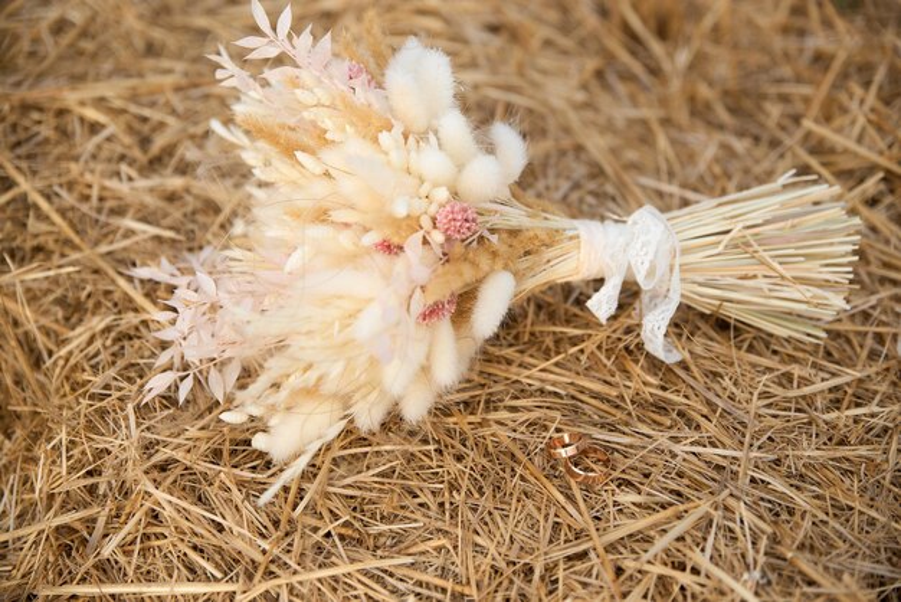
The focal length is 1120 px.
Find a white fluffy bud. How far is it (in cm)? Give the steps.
Position in the image: (435, 81)
Edge pixels: (431, 48), (439, 115)
Span in pixels = √((439 - 431)² + (115 - 48)²) = 67 px
Actual span ≈ 3.2 cm
Depth = focal length · actual span / span in pixels = 1120 · 3.2 / 67 = 53.5 cm
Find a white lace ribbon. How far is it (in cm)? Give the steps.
Position in the image: (646, 271)
Edge pixels: (612, 222), (675, 360)
Span in pixels = √((675 - 612)² + (360 - 222)²) = 152 px
Actual span ≈ 7.8 cm
Depth = focal length · actual span / span in pixels = 1120 · 7.8 / 152 = 57.5 cm
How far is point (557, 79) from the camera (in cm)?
75.1
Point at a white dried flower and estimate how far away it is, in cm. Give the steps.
Position in the image: (492, 304)
Edge pixels: (477, 340), (505, 271)
Span in pixels = √((505 - 477)² + (340 - 271)²) = 74 px
Actual span ≈ 3.5 cm
Depth = focal length · actual span / span in pixels = 1120 · 3.5 / 74 = 53.0 cm
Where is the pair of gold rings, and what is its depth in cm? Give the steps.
Position in the image: (576, 450)
Edge pixels: (551, 437), (606, 478)
Span in pixels = √((606 - 551)² + (478 - 437)²) = 69 px
Actual span ≈ 3.3 cm
Depth = focal length · actual span / span in pixels = 1120 · 3.3 / 69 = 53.6 cm
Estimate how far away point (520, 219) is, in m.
0.553
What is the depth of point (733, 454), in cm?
53.9
